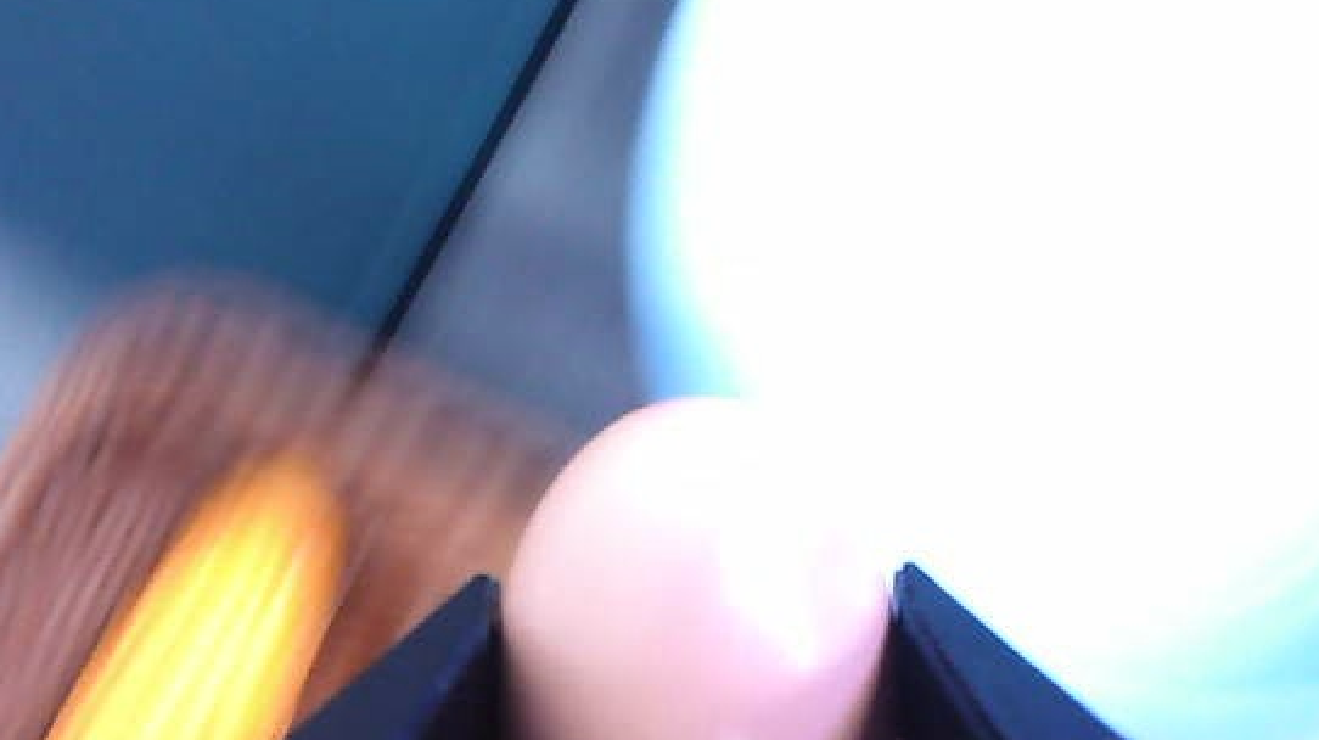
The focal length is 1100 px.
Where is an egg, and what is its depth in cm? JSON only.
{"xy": [699, 729], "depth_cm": 8.9}
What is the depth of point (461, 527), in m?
0.238
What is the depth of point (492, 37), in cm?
30.6
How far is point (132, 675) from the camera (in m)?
0.237
